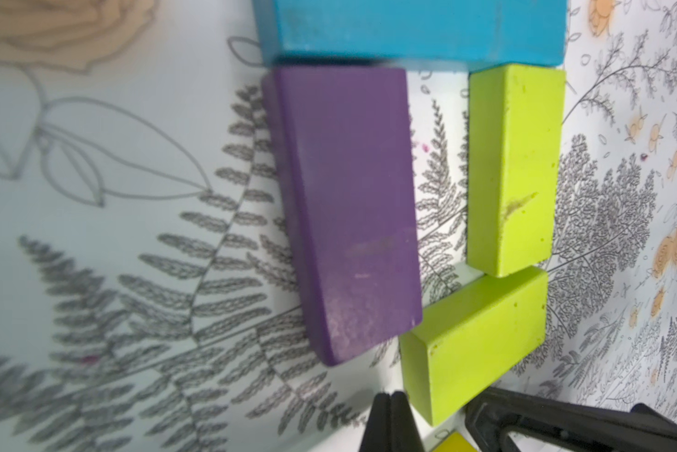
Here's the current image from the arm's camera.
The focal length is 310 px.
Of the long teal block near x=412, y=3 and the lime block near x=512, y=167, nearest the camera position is the long teal block.
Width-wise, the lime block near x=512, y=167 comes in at 3 cm.
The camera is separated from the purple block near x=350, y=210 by 7 cm.
